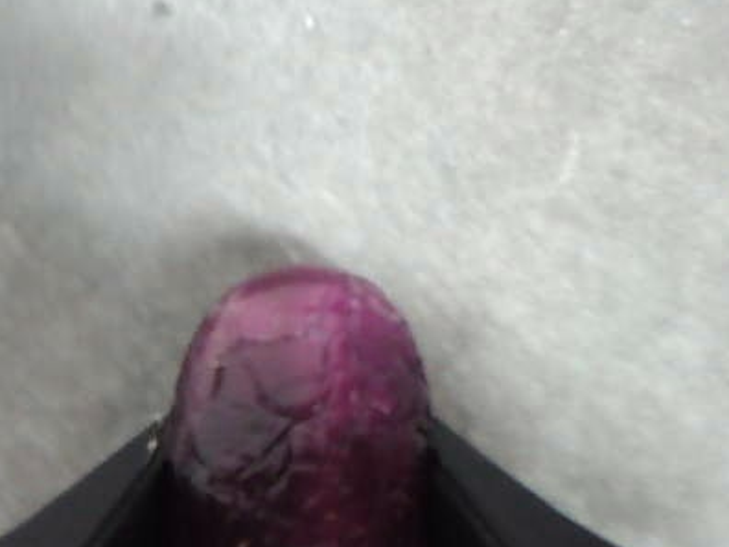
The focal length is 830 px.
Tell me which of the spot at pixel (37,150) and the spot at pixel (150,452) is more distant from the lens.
spot at pixel (37,150)
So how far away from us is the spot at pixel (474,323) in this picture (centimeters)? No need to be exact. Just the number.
15
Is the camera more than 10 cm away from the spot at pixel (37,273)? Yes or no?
Yes
